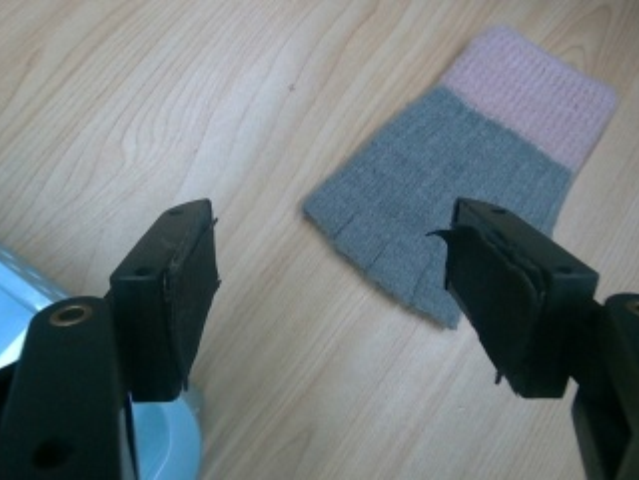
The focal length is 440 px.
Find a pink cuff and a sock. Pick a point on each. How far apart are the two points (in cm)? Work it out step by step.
Pink cuff: at (520, 85), depth ~ 22.2 cm
Sock: at (492, 141), depth ~ 21.8 cm
Difference across the image ~ 3.4 cm
Depth difference = 22.2 - 21.8 = 0.4 cm
Distance = sqrt(difference across the image**2 + depth difference**2) = sqrt(3.4**2 + 0.4**2) = 3.4 cm
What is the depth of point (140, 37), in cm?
23.8
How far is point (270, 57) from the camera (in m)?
0.240
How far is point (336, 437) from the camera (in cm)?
19.3
